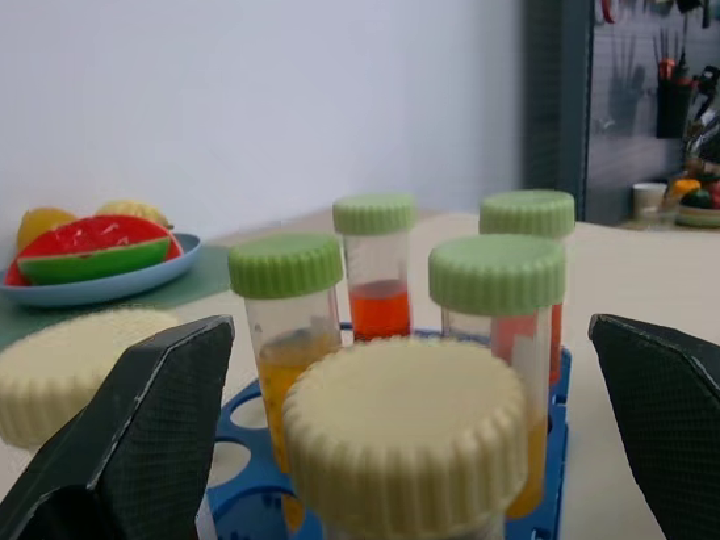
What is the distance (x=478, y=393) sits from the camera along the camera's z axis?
73 millimetres

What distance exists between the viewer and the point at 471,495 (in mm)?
65

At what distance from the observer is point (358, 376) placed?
0.080 metres

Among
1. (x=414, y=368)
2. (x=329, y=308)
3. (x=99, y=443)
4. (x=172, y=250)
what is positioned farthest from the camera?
(x=172, y=250)

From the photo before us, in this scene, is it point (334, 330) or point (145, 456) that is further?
point (334, 330)

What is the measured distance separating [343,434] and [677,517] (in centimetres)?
5.0

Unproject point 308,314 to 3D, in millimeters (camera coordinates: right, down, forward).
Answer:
(-15, 13, 153)

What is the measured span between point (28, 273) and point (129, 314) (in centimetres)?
41.4

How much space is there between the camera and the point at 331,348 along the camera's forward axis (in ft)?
0.541

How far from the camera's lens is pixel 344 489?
6.5 centimetres

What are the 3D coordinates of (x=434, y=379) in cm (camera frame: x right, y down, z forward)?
(1.1, 1.7, 7.9)

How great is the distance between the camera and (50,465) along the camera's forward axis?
0.057 metres

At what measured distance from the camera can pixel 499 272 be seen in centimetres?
11.8

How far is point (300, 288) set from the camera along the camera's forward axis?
14.7 cm

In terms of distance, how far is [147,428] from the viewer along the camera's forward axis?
0.066 meters

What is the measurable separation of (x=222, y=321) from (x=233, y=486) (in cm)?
8.4

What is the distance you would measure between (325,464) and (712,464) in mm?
50

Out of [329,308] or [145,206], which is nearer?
[329,308]

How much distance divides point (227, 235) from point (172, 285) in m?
0.211

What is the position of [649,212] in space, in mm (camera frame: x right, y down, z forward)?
(706, -141, 1252)

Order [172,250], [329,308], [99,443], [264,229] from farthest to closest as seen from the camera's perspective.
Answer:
[264,229], [172,250], [329,308], [99,443]

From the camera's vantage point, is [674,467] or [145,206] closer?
[674,467]
